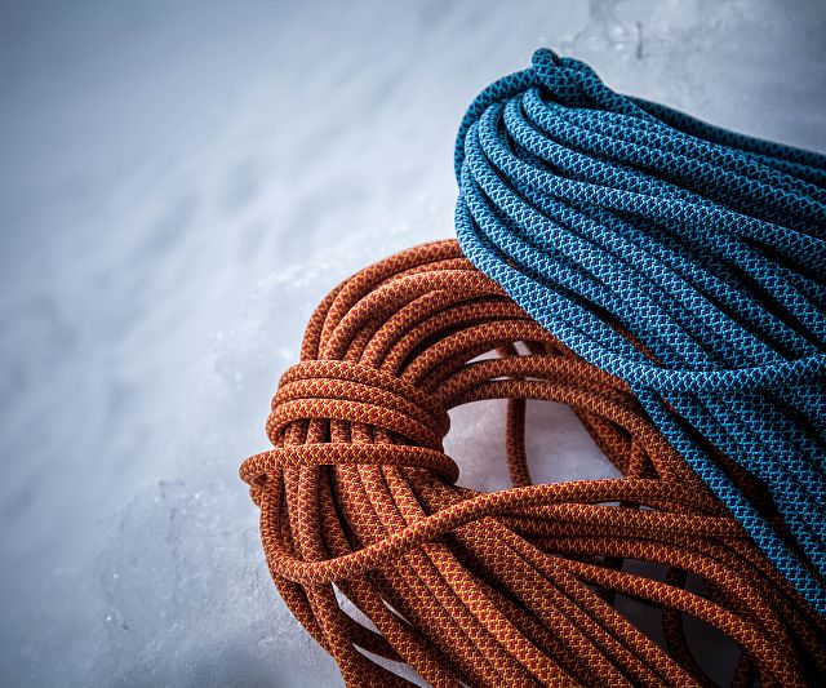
the rope coil at (503, 541) observed depth: 19.7 inches.
